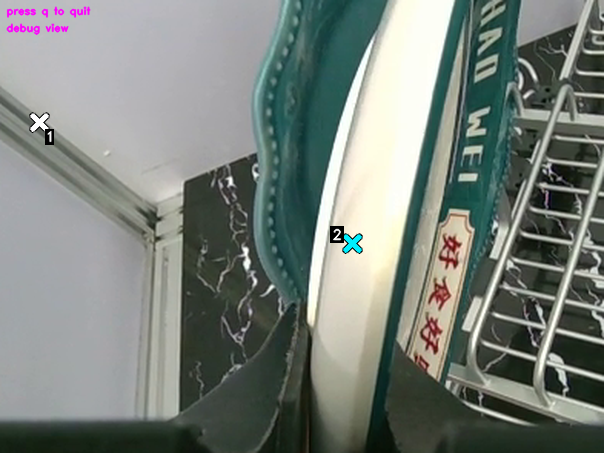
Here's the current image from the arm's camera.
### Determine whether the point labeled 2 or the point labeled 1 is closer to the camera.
the point labeled 2

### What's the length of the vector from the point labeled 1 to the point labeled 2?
615 millimetres

